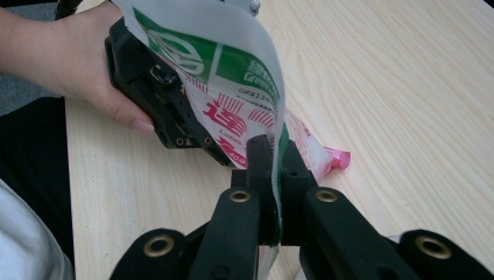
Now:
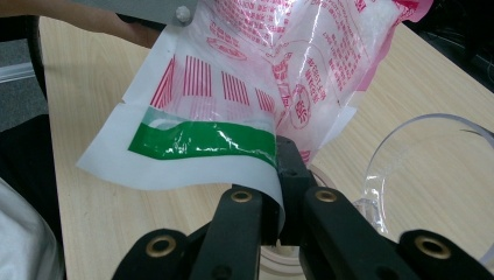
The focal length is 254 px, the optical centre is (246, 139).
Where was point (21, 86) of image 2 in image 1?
hidden
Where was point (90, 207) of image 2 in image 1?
[106, 237]
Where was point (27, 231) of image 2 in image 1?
[27, 252]
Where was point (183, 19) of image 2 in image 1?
moved
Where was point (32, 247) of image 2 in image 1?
[32, 273]
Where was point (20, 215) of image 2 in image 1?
[20, 229]
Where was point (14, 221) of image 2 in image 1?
[12, 237]
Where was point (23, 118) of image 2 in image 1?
[37, 84]
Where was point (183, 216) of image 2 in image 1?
hidden
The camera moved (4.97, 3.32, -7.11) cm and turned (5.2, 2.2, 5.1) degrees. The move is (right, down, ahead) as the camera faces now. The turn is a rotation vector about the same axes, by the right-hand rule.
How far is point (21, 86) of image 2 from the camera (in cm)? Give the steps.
In image 1: hidden, so can't triangulate
Estimated depth: about 112.5 cm
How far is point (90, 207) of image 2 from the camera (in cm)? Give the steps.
In image 1: (106, 237)
Lens distortion: small
With the camera's turn undone = (106, 237) rotated by (-5.2, -2.2, -5.1) degrees = (98, 281)
Parallax in y = 281 - 207 = 74 px
Pixels from centre = 281 - 139 = 142 px
Depth = (focal length * move down - pixels from centre * move ahead) / parallax = (254 * 3.32 - 142 * (-7.11)) / 74 = (843.28 - (-1009.62)) / 74 = 1852.9 / 74 = 25.0 cm
